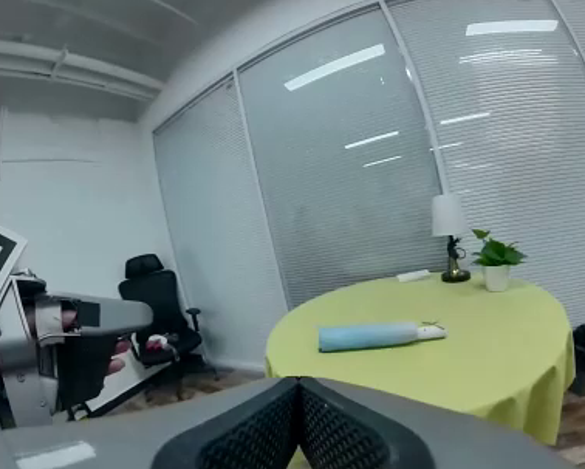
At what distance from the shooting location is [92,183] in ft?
5.565

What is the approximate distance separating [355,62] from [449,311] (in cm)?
139.8

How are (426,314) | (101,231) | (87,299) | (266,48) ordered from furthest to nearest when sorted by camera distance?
(101,231), (266,48), (426,314), (87,299)

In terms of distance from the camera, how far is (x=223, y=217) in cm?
173.5

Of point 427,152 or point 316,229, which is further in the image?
point 316,229

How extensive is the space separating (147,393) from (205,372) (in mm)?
556

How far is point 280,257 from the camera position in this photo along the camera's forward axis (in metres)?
1.557

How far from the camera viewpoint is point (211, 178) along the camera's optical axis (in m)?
1.753

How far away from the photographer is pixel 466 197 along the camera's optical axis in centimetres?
103.1

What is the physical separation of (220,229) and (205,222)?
0.569 ft

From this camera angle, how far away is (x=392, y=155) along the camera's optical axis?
3.898 feet

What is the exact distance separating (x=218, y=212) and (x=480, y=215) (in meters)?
1.697

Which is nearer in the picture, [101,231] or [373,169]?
[373,169]

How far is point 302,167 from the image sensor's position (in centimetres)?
142.4

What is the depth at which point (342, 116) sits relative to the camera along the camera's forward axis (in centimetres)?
128.4

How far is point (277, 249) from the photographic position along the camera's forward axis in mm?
1560

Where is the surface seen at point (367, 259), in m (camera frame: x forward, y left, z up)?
(1.304, -0.434, -0.140)

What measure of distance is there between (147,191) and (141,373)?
172.4 centimetres

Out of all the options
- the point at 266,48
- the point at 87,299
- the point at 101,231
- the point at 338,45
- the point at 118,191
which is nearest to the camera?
the point at 87,299

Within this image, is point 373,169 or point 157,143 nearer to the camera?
point 373,169

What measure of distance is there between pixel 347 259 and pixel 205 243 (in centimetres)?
115.6

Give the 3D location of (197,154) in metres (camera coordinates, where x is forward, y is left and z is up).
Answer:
(1.797, 0.767, 0.657)

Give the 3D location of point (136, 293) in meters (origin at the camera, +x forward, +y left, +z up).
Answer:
(1.791, 1.358, -0.488)
